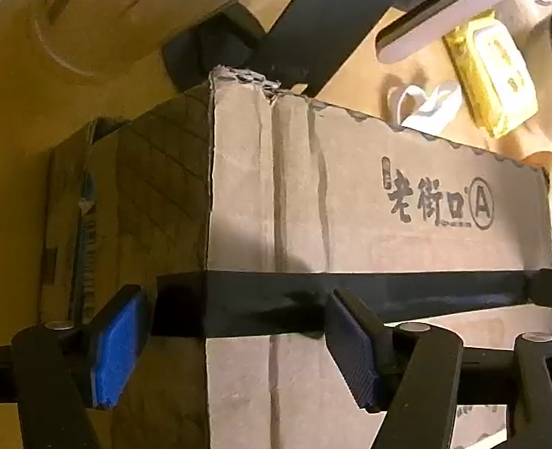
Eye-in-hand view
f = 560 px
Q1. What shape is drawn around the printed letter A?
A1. A circle

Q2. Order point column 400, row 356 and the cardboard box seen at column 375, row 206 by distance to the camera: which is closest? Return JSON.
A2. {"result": "point column 400, row 356"}

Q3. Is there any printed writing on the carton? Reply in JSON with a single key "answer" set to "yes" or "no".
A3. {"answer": "yes"}

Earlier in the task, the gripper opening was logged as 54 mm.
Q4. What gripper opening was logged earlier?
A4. The gripper opening was logged as 54 mm.

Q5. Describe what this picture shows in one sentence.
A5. Black gripper fingers with blue pads are in front of a worn brown carton that has black tape across it, with a yellow packet and other items behind it.

